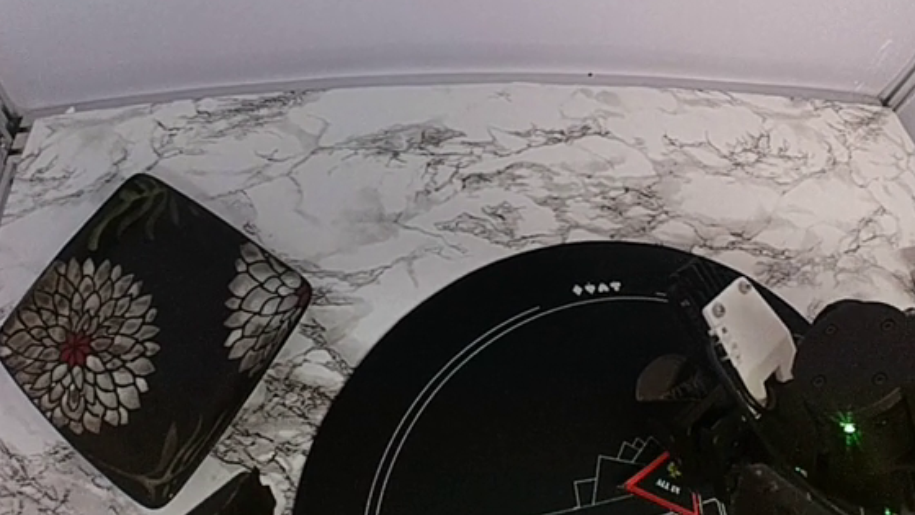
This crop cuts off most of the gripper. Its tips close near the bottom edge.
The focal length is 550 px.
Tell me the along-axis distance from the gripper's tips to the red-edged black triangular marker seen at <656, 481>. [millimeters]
About 177 mm.

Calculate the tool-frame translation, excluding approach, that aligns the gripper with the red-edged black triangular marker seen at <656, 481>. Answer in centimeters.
Right by 10.9 cm, down by 22.1 cm.

